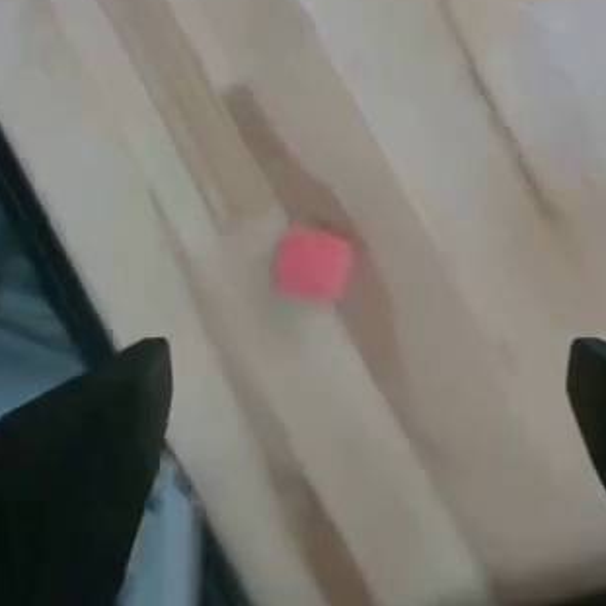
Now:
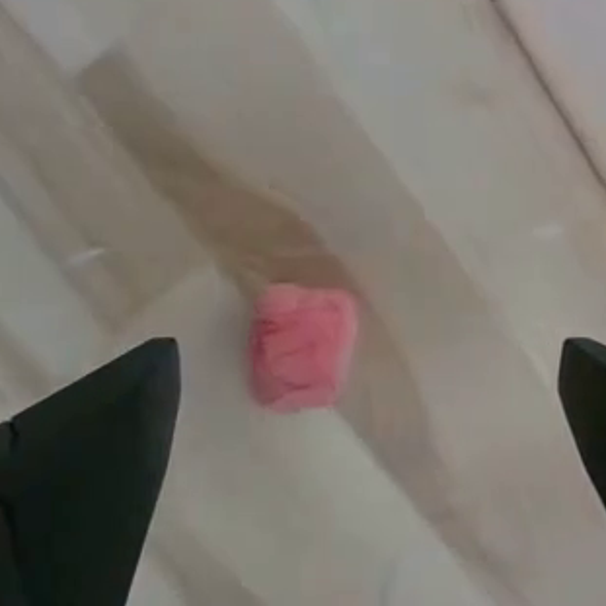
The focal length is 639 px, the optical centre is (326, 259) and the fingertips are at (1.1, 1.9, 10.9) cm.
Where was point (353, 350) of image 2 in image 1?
[346, 277]
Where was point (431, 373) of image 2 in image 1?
[402, 305]
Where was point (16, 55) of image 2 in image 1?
[193, 78]
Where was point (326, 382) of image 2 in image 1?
[328, 292]
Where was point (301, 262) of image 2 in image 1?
[330, 218]
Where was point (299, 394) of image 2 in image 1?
[312, 295]
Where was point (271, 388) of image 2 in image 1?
[296, 287]
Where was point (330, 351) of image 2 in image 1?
[332, 274]
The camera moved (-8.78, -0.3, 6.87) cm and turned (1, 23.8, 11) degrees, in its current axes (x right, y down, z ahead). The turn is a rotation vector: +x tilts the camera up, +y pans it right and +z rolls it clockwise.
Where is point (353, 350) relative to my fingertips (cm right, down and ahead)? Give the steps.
Match in image 1: (346, 277)
Lens distortion: small
With the camera's turn undone = (346, 277) rotated by (-1, -23.8, -11) degrees = (74, 313)
Shift in x = 74 - 353 = -279 px
Pixels from centre = 74 - 326 = -252 px
Depth = (focal length * move right - pixels from centre * move ahead) / shift = (639 * (-8.78) - (-252) * 6.87) / (-279) = (-5610.42 - (-1731.24)) / (-279) = -3879.18 / (-279) = 13.9 cm
Right of the camera = (x - centre x) * depth / focal length = (353 - 326) * 13.9 / 639 = 0.6 cm
Down from the camera = (y - centre y) * depth / focal length = (350 - 259) * 13.9 / 639 = 2.0 cm
Offset = (right, down, depth) - fingertips = (0.6, 2.0, 13.9) - (1.1, 1.9, 10.9) = (-0.5, 0.1, 3.0) cm
If I closed now, would that point be between the fingertips? no
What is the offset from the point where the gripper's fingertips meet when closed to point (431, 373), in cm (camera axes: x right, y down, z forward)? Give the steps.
Match in image 1: (402, 305)
Lens distortion: small
With the camera's turn undone = (402, 305) rotated by (-1, -23.8, -11) degrees = (141, 329)
Shift in x = 141 - 431 = -290 px
Pixels from centre = 141 - 326 = -185 px
Depth = (focal length * move right - pixels from centre * move ahead) / shift = (639 * (-8.78) - (-185) * 6.87) / (-290) = (-5610.42 - (-1270.95)) / (-290) = -4339.47 / (-290) = 15.0 cm
Right of the camera = (x - centre x) * depth / focal length = (431 - 326) * 15.0 / 639 = 2.5 cm
Down from the camera = (y - centre y) * depth / focal length = (373 - 259) * 15.0 / 639 = 2.7 cm
Offset = (right, down, depth) - fingertips = (2.5, 2.7, 15.0) - (1.1, 1.9, 10.9) = (1.4, 0.8, 4.1) cm
If I closed now, would that point be between the fingertips? no
